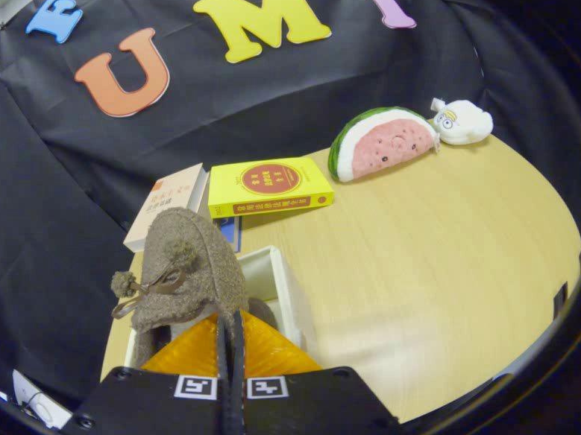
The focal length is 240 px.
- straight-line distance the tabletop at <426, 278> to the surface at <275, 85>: 70.8 centimetres
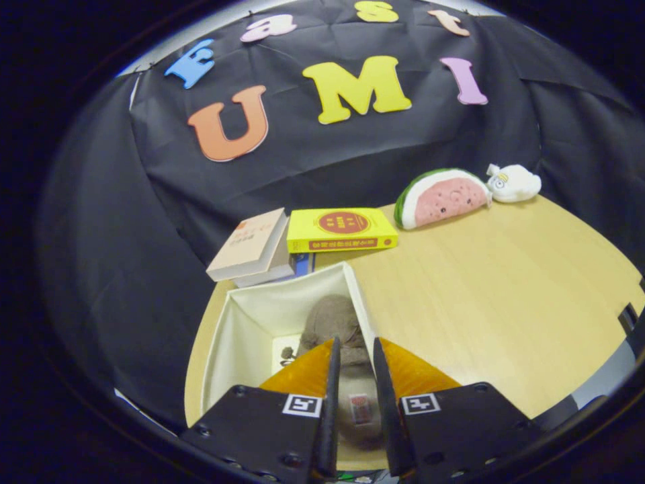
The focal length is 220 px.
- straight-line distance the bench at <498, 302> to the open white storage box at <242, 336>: 43.3 centimetres
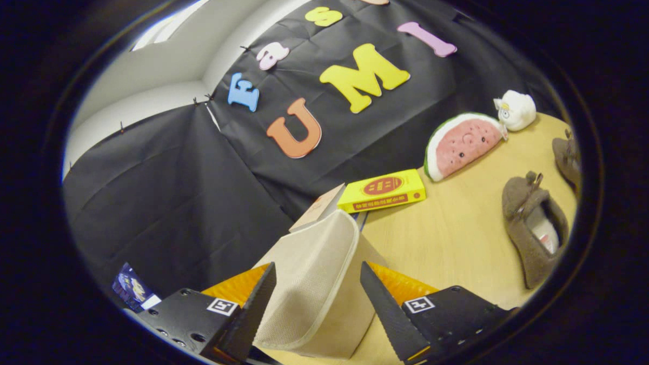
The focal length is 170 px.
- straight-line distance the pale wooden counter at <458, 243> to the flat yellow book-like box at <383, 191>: 30.2 centimetres
